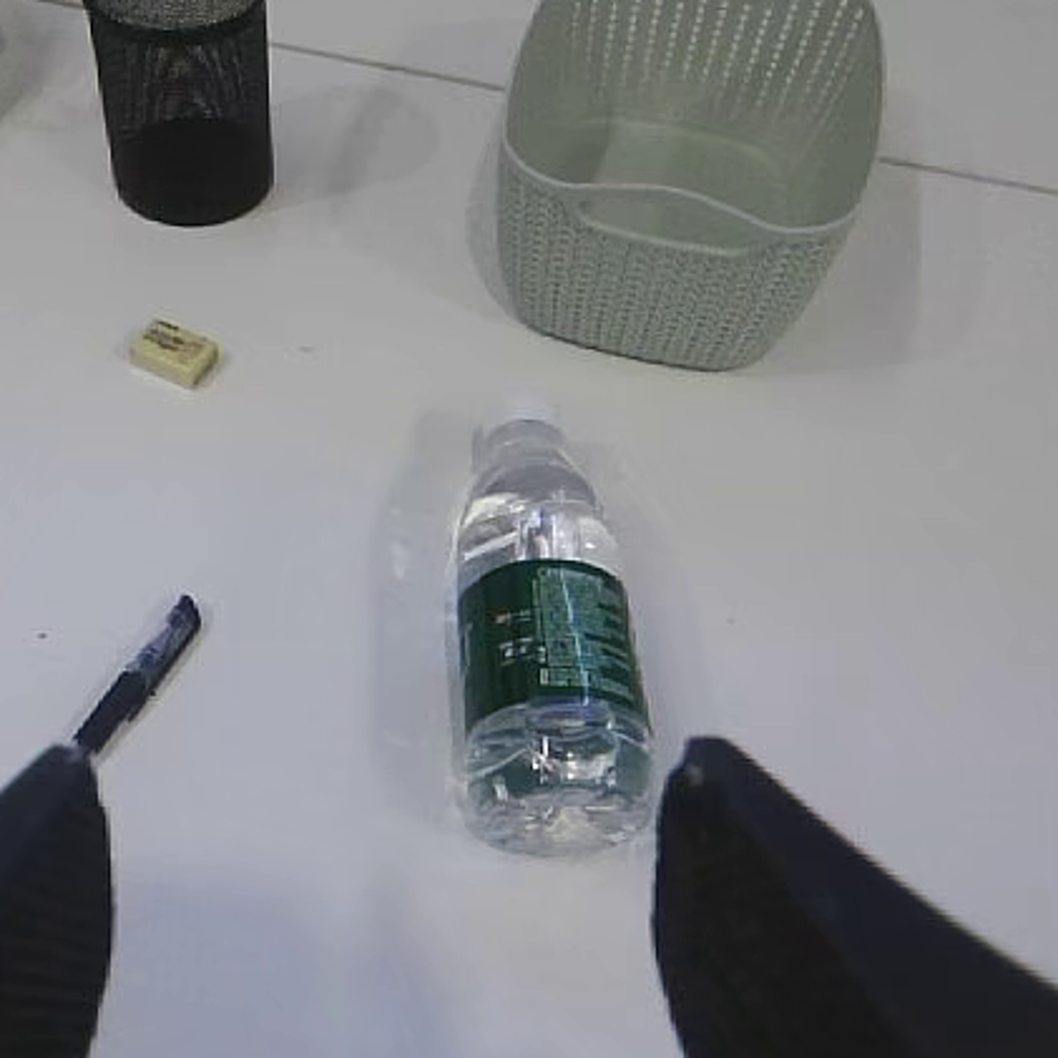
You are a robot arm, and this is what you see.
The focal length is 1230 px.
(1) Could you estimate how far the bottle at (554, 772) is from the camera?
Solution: 0.374 m
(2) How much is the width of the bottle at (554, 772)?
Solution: 0.058 m
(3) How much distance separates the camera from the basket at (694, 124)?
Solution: 0.659 m
